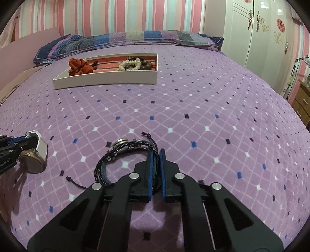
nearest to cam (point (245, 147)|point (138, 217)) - point (138, 217)
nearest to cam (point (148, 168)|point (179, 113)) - point (148, 168)
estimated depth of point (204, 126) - 0.167 metres
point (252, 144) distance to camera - 0.140 metres
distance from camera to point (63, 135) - 0.147 metres
